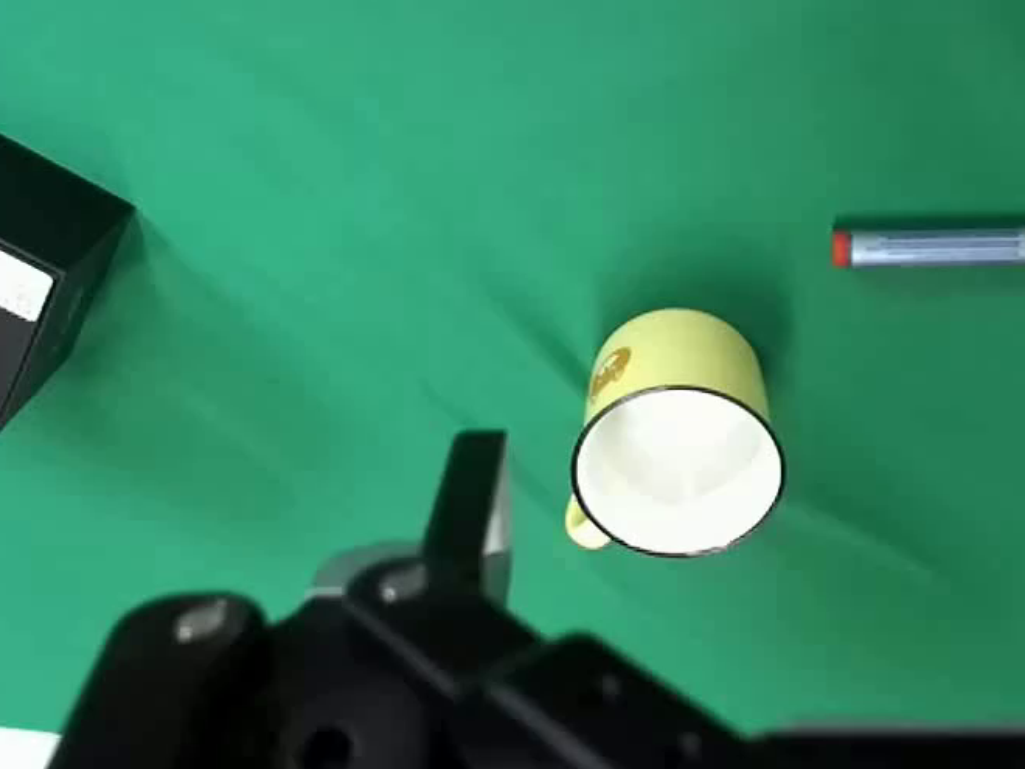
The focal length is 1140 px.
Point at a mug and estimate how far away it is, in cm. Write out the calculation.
Pixel: (674, 468)
Edge pixels: (668, 555), (695, 311)
Size in pixels = sqrt((695 - 668)^2 + (555 - 311)^2) = 245 px
True size ≈ 11.7 cm
Depth = focal length * true size / size in pixels = 1140 * 11.7 / 245 = 54.4 cm
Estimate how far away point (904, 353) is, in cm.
57.2
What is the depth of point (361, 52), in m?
0.51
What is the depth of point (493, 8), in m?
0.49
